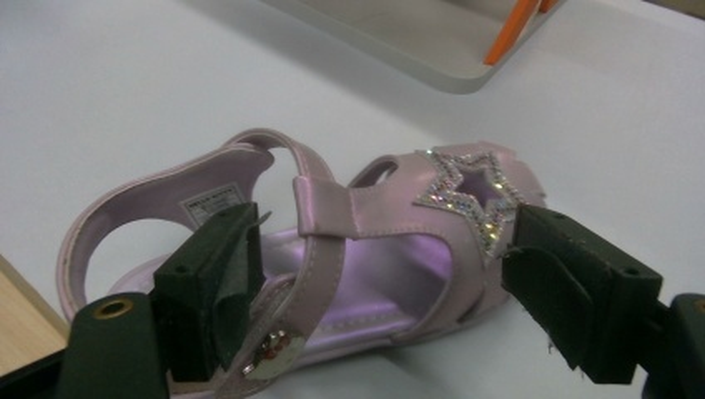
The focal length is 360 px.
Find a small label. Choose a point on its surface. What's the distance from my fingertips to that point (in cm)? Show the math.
Where the fingertips would meet: at (380, 220), depth ≈ 11.2 cm
Small label: at (216, 200), depth ≈ 11.1 cm
Ahead = object depth − fingertip depth = 11.1 − 11.2 = -0.1 cm
Right of the fingertips ≈ -5.0 cm
Down from the fingertips ≈ -0.6 cm
Distance = √(ahead² + right² + down²) = √((-0.1)² + (-5.0)² + (-0.6)²) = 5.0 cm
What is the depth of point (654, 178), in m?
0.21
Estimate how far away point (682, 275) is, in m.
0.17
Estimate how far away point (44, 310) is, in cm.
13.8
